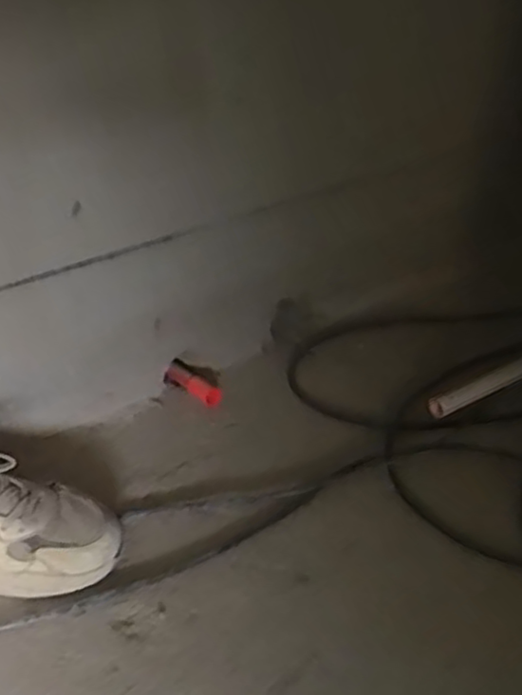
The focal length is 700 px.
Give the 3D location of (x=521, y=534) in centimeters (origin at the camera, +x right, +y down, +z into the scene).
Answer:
(26.2, 18.8, 68.9)

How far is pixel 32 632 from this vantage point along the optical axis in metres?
0.610

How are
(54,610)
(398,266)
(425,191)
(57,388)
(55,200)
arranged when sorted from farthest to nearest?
(398,266)
(425,191)
(57,388)
(55,200)
(54,610)

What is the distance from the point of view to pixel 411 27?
866 mm

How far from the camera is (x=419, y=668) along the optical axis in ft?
1.943

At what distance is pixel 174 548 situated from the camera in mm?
690

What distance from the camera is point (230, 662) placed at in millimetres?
584

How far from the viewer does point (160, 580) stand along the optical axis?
2.137 ft

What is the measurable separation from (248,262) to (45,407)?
0.995 ft

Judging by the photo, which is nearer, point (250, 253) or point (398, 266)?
point (250, 253)

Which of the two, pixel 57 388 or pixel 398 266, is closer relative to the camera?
pixel 57 388

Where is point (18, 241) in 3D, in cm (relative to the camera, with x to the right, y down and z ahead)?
(-24.0, -10.5, 70.3)

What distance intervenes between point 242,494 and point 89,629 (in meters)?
0.206

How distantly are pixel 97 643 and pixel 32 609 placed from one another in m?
0.073

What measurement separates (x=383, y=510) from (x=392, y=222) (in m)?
0.513

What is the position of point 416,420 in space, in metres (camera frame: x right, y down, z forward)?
(0.190, 0.090, 0.849)

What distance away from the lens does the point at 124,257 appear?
773mm

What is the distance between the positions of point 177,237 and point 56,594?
0.399 metres

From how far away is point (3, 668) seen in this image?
0.587m

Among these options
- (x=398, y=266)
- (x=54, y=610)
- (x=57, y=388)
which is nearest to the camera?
(x=54, y=610)

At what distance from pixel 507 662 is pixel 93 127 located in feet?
2.146

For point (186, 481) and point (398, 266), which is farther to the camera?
point (398, 266)

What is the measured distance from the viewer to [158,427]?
846 millimetres
